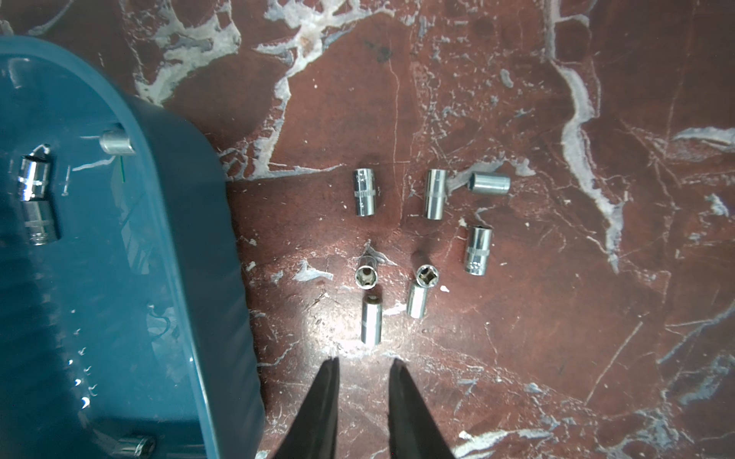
Distance of the small socket seen at 366,274 from the gripper fingertips?
A: 0.27m
B: 0.06m
C: 0.13m
D: 0.03m
B: 0.06m
